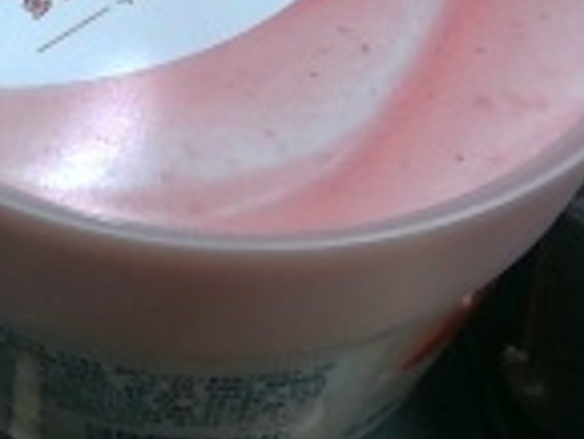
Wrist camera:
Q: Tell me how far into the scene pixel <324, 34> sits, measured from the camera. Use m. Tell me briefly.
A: It's 0.072 meters away.
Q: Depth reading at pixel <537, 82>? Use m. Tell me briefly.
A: I'd estimate 0.074 meters.
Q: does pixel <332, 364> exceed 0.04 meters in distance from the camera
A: yes
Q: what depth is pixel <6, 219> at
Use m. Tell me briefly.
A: Looks like 0.059 meters.
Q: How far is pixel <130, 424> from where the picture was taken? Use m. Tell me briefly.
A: Somewhere near 0.084 meters.
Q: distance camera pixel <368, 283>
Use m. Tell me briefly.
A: Estimated at 0.066 meters.
